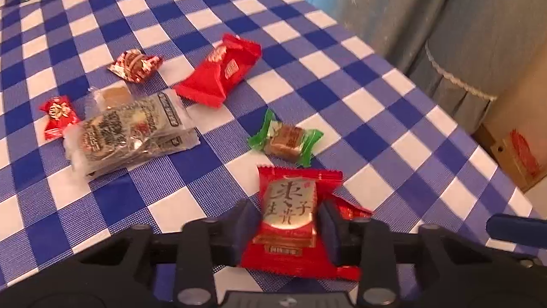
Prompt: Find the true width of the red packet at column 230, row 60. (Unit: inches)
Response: 1.2

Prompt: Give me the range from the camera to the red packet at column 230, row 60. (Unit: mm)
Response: 227

